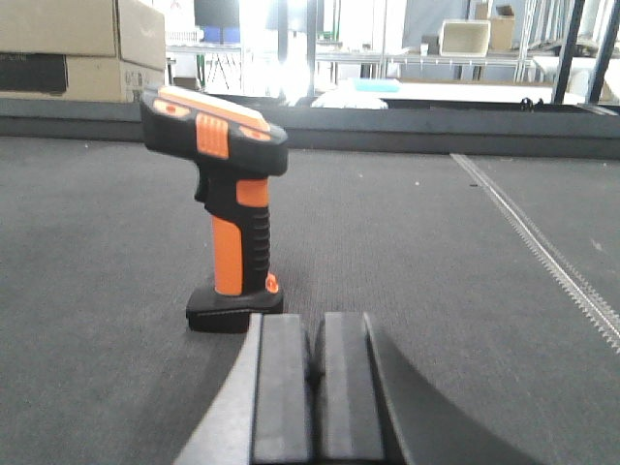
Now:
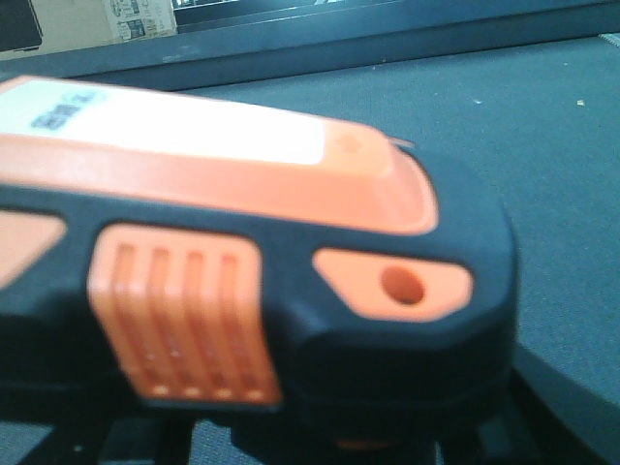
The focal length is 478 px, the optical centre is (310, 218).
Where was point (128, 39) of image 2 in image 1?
[130, 101]
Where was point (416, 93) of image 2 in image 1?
[325, 166]
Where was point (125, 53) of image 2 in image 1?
[128, 110]
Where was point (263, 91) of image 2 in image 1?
hidden
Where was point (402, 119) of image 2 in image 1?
[312, 178]
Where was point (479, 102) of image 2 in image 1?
[361, 176]
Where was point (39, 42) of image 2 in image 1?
[63, 91]
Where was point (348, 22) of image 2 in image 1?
[290, 117]
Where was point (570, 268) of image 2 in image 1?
[370, 244]
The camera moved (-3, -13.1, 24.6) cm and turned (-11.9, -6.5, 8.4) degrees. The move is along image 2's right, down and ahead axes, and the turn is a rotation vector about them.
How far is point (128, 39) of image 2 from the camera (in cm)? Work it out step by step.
Match in image 1: (130, 101)
Lens distortion: small
Without the rotation = (130, 101) rotated by (11.9, 6.5, -8.4) degrees = (157, 21)
Shift in x = 157 - 128 = 29 px
Pixels from centre = 157 - 310 = -153 px
Depth = (focal length * move right - pixels from centre * move ahead) / shift = (478 * (-3) - (-153) * 24.6) / 29 = (-1434 - (-3763.8)) / 29 = 2329.8 / 29 = 80.3 cm
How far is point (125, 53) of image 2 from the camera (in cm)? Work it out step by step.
Match in image 1: (128, 110)
Lens distortion: small
Without the rotation = (128, 110) rotated by (11.9, 6.5, -8.4) degrees = (157, 31)
Shift in x = 157 - 125 = 32 px
Pixels from centre = 157 - 310 = -153 px
Depth = (focal length * move right - pixels from centre * move ahead) / shift = (478 * (-3) - (-153) * 24.6) / 32 = (-1434 - (-3763.8)) / 32 = 2329.8 / 32 = 72.8 cm
